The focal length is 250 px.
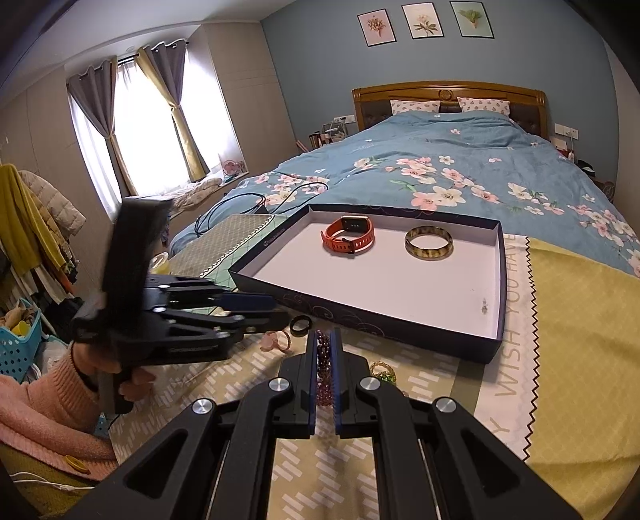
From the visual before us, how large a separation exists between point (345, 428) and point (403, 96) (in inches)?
94.15

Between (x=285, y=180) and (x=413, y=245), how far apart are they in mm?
929

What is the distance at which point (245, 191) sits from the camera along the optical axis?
1020mm

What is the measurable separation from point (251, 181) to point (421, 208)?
0.90 m

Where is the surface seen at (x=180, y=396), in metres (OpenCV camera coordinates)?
(-0.142, 0.120, 0.196)

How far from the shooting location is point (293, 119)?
2.55 meters

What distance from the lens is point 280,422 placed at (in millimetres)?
66

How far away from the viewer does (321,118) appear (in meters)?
2.36

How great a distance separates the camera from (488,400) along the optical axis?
0.13 meters

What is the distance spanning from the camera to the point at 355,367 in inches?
3.63

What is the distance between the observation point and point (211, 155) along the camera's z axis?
231.9 cm

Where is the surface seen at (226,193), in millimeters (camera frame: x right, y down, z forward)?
(-949, -831, 2224)

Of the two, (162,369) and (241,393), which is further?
(162,369)

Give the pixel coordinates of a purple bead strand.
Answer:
[323,372]

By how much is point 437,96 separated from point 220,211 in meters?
1.95

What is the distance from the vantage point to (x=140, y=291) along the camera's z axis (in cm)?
13.7

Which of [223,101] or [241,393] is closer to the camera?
[241,393]

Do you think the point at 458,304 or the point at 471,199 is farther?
the point at 471,199
